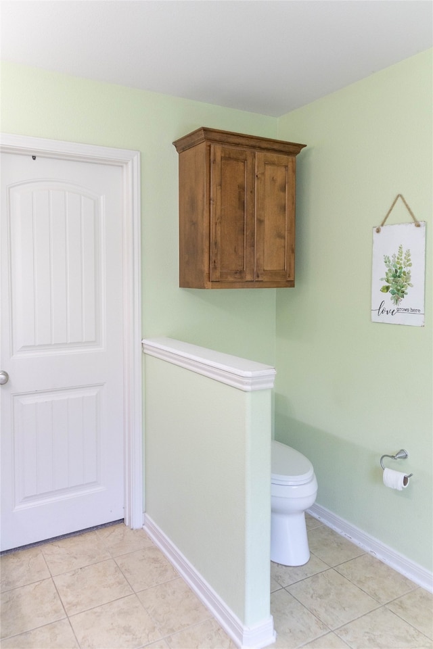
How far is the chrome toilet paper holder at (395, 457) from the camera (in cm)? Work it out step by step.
Endpoints: (379, 464), (407, 451)
Actual size: about 14.1 cm
Size in the image = sqrt((407 - 379)^2 + (464 - 451)^2) = 31 px
Focal length: about 500 px
Distance from the camera = focal length * actual size / size in the image = 500 * 14.1 / 31 = 227.4 cm
